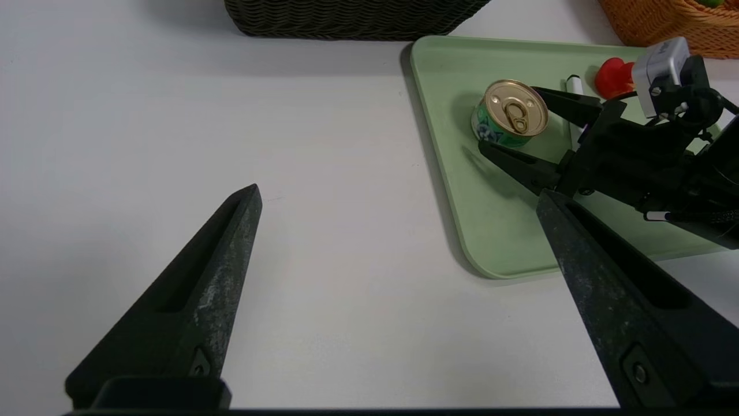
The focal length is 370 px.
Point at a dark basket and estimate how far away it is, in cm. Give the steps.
Pixel: (316, 19)
Opposite edges: (233, 20), (465, 20)
Apparent span = 465 - 233 = 232 px
Physical span ~ 22.9 cm
Distance = focal length * physical span / apparent span = 370 * 22.9 / 232 = 36.5 cm
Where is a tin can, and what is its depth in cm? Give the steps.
Pixel: (511, 113)
Opposite edges: (477, 105), (546, 122)
Apparent span = sqrt((546 - 477)**2 + (122 - 105)**2) = 71 px
Physical span ~ 6.9 cm
Distance = focal length * physical span / apparent span = 370 * 6.9 / 71 = 36.0 cm
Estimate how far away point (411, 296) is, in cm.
29.1
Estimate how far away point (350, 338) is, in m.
0.269
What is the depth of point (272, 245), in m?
0.283
